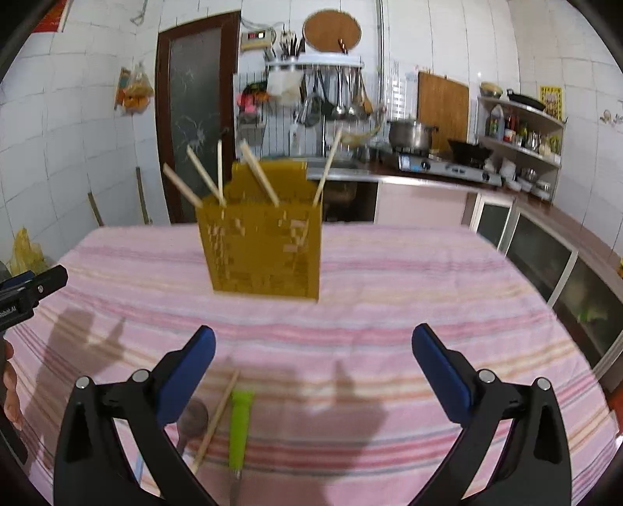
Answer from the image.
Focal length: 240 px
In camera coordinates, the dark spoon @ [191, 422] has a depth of 16 cm.
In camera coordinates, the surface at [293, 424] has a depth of 17 cm.
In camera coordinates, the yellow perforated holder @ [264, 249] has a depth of 28 cm.
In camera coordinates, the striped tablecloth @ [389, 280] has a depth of 34 cm.
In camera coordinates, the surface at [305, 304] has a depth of 30 cm.
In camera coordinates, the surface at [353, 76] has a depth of 116 cm.
